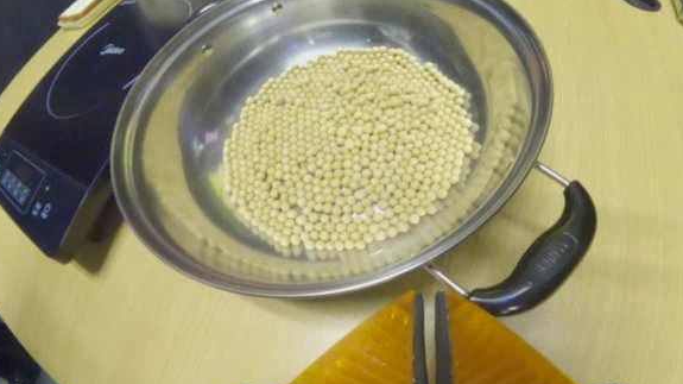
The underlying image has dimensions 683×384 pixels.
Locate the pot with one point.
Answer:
(330, 127)

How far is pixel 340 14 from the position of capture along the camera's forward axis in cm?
25.3

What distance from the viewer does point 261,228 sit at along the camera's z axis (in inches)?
8.85

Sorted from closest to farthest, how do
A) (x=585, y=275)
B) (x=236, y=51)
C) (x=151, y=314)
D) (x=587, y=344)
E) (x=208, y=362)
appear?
(x=587, y=344) → (x=585, y=275) → (x=208, y=362) → (x=151, y=314) → (x=236, y=51)

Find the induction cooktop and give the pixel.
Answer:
(71,115)

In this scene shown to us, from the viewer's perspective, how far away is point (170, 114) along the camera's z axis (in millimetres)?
245

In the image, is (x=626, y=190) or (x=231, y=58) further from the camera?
(x=231, y=58)

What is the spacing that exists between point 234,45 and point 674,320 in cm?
36.6

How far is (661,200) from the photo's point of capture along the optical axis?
191 mm

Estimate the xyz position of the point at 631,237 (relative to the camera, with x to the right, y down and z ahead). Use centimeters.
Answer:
(17.7, 3.8, 18.6)

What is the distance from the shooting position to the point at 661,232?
18.1 cm

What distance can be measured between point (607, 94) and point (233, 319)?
335mm

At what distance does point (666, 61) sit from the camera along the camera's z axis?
0.24 metres

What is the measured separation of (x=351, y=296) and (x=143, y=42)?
0.34 m

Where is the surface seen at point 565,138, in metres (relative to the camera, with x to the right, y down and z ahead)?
(0.158, -0.041, 0.234)

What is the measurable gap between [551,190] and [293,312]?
7.16 inches

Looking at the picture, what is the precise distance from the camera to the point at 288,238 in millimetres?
219

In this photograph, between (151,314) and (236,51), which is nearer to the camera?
(151,314)

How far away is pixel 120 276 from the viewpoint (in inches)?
10.00
